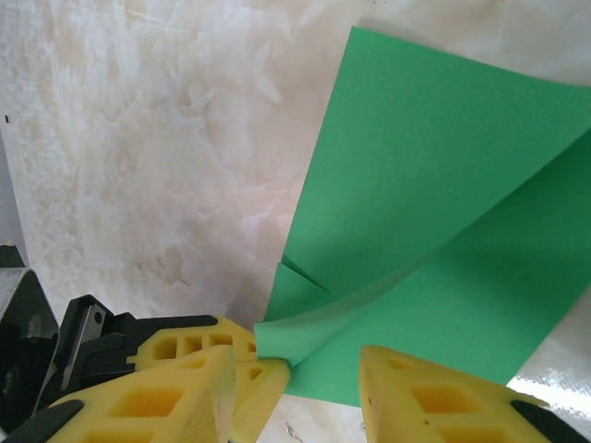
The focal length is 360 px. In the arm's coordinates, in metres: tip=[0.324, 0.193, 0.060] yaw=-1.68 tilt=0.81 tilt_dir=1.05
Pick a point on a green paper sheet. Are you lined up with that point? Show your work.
Green paper sheet: pixel (423, 253)
Going straight down, the gripper lands at: (394, 308)
Error right in the image ≈ 0.010 m
Error up in the image ≈ 0.021 m
Image right, in the arm's axes = (cos(yaw), sin(yaw)) = (cos(-1.68), sin(-1.68)) = (-0.109, -0.994)
Image up, in the arm's axes = (-sin(yaw), cos(yaw)) = (0.994, -0.109)
Move = error right × image right + error up × image up = 0.010 × (-0.109, -0.994) + 0.021 × (0.994, -0.109) = (0.020, -0.012) m
New position = tip + move = (0.324, 0.193) + (0.020, -0.012) = (0.344, 0.181) m
Distance to move = √(0.020² + (-0.012)²) = 0.023 m
Lined up (within 0.02 m)? 0.023 ≥ 0.02, so no
